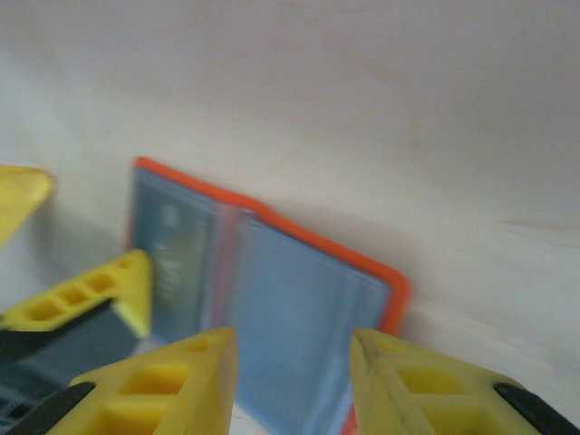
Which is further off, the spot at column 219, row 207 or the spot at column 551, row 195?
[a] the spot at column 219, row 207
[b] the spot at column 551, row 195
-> a
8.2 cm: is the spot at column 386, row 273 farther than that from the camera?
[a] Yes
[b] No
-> a
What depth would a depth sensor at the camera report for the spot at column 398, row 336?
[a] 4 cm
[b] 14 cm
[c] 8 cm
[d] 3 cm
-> b
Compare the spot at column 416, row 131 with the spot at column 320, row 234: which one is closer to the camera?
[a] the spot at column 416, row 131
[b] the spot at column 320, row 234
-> a
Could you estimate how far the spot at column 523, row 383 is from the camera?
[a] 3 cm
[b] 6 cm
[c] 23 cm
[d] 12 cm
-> d
